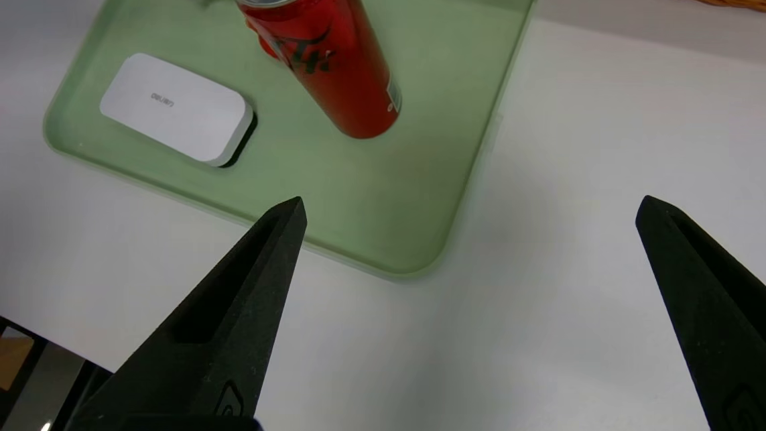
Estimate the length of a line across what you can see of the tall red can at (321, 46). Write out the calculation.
Real size ≈ 5.1 cm
Endpoints: (292, 71), (365, 11)
Size in the image = √((365 - 292)² + (71 - 11)²) = 94 px
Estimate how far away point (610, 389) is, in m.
0.27
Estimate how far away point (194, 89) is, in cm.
33.4
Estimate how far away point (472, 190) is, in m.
0.31
